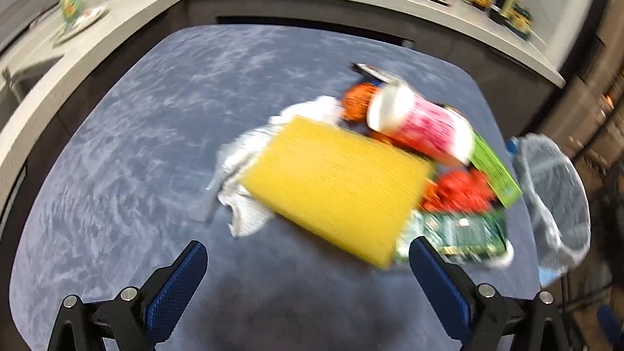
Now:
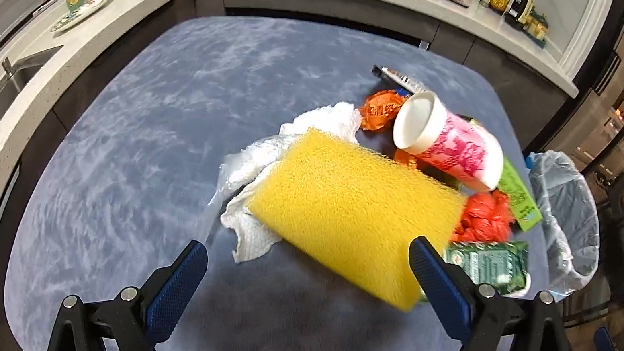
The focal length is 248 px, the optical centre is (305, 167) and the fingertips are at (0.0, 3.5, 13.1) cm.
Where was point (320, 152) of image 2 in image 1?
[305, 136]
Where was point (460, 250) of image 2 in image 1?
[435, 216]
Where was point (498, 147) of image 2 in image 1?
[467, 125]
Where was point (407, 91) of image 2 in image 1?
[383, 83]
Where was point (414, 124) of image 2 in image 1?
[384, 107]
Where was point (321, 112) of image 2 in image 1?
[305, 104]
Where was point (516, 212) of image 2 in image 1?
[495, 189]
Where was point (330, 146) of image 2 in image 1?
[314, 132]
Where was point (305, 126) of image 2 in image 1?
[291, 116]
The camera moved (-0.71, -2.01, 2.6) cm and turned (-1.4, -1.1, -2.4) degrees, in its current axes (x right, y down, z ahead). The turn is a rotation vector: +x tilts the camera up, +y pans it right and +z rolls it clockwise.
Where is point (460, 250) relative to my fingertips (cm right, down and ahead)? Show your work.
Same point in image 1: (435, 216)
Lens distortion: too large to triangulate
Depth ≈ 14.0 cm
Right of the camera ≈ 10.7 cm
Down from the camera ≈ 5.7 cm
From the fingertips = (right, down, depth) − fingertips = (10.7, 5.7, 14.0) − (0.0, 3.5, 13.1) = (10.7, 2.2, 0.9) cm
Between the fingers? no
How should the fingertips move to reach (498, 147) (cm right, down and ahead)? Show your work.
Same point in image 1: (467, 125)
Lens distortion: too large to triangulate
Depth ≈ 16.2 cm
Right of the camera ≈ 16.2 cm
Down from the camera ≈ -1.7 cm
From the fingertips = (right, down, depth) − fingertips = (16.2, -1.7, 16.2) − (0.0, 3.5, 13.1) = (16.2, -5.2, 3.1) cm
Between the fingers? no
